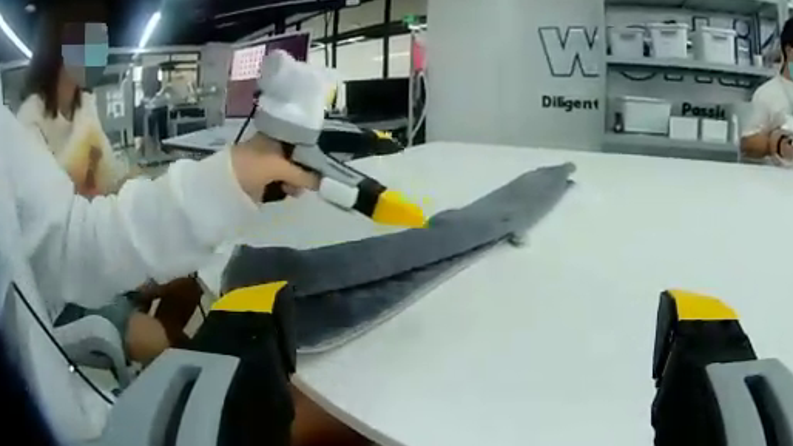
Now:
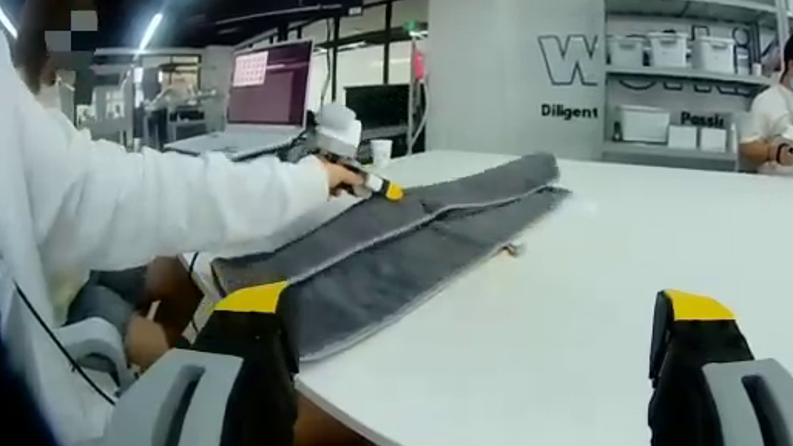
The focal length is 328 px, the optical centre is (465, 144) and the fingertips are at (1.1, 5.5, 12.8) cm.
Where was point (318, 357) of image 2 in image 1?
[317, 351]
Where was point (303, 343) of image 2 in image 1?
[301, 340]
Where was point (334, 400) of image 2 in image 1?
[332, 397]
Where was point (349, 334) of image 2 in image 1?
[347, 329]
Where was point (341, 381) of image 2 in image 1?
[339, 378]
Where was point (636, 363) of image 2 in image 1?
[640, 362]
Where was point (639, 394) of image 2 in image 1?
[643, 393]
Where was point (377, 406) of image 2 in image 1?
[379, 402]
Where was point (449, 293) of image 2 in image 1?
[450, 288]
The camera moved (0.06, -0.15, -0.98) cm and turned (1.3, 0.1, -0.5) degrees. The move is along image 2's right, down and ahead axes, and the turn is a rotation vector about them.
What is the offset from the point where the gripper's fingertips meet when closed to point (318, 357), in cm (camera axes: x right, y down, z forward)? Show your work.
Same point in image 1: (317, 351)
Lens distortion: too large to triangulate
Depth by eye ~ 21.0 cm
Right of the camera ~ -12.2 cm
Down from the camera ~ 17.7 cm
From the fingertips = (right, down, depth) - fingertips = (-12.2, 17.7, 21.0) - (1.1, 5.5, 12.8) = (-13.3, 12.2, 8.2) cm
Between the fingers? no
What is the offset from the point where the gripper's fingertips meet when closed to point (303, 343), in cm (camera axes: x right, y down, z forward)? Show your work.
Same point in image 1: (301, 340)
Lens distortion: too large to triangulate
Depth by eye ~ 22.3 cm
Right of the camera ~ -14.3 cm
Down from the camera ~ 17.5 cm
From the fingertips = (right, down, depth) - fingertips = (-14.3, 17.5, 22.3) - (1.1, 5.5, 12.8) = (-15.4, 12.0, 9.5) cm
Between the fingers? no
